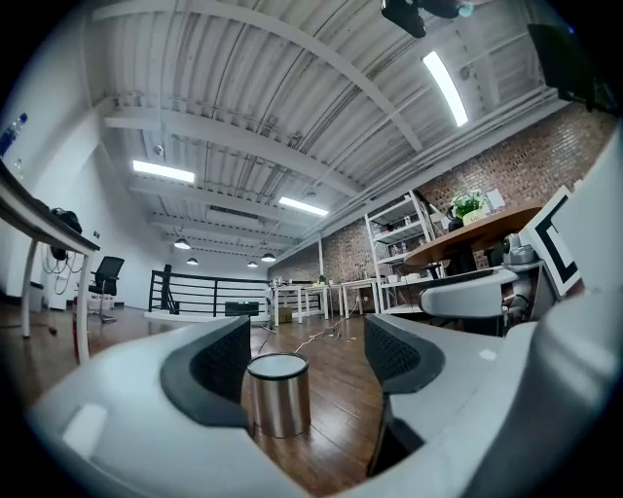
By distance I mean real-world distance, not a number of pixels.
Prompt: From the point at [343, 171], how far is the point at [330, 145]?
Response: It's about 2.4 ft.

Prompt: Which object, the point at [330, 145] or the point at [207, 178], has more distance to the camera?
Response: The point at [207, 178], I'd say.

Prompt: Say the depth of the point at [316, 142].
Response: I'd estimate 7.4 ft.

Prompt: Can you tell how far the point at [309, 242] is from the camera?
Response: I'd estimate 17.9 ft.

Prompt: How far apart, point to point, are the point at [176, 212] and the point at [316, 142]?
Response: Straight line: 15.0 ft.

